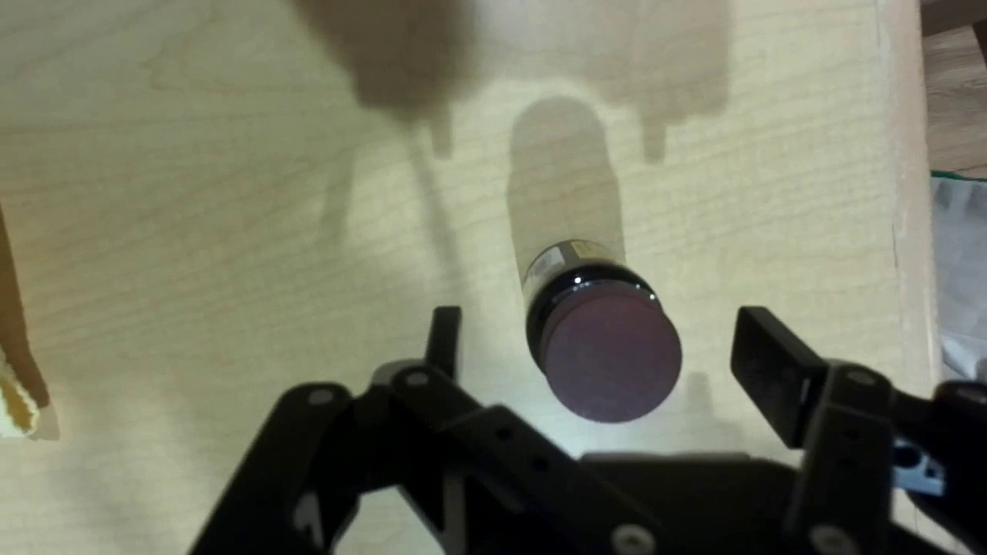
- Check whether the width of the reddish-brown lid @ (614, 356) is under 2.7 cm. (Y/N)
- N.
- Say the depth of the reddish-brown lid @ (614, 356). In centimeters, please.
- ~16.1 cm.
